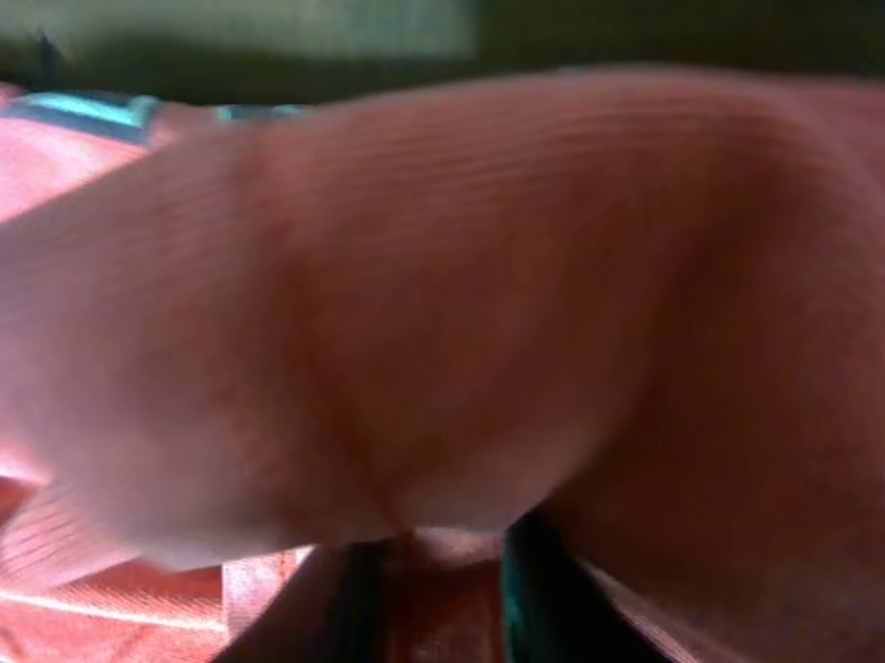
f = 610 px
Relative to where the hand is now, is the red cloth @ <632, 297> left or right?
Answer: right
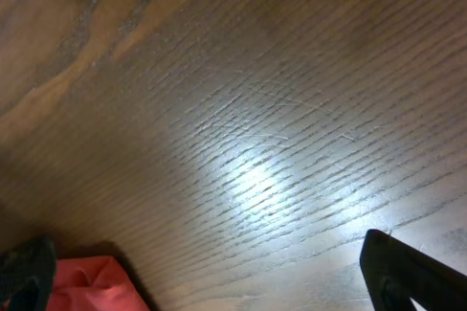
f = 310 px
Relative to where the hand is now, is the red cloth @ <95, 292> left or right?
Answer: left
